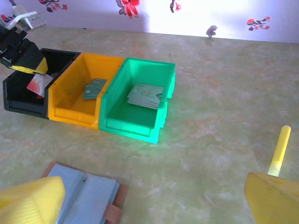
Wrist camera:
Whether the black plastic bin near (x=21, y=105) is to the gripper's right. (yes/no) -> No
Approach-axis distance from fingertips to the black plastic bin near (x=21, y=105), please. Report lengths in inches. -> 12.0
